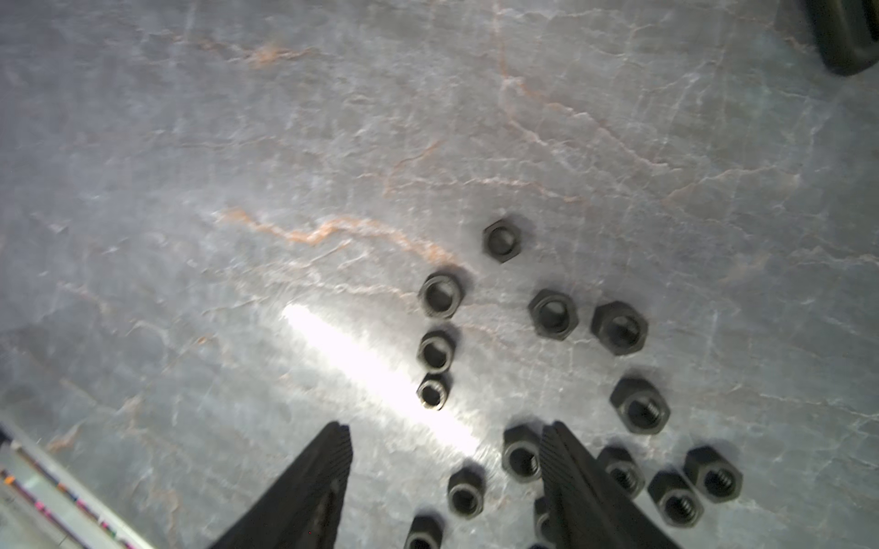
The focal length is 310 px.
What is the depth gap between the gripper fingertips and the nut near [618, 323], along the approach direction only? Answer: About 7.3 cm
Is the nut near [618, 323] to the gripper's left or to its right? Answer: Right
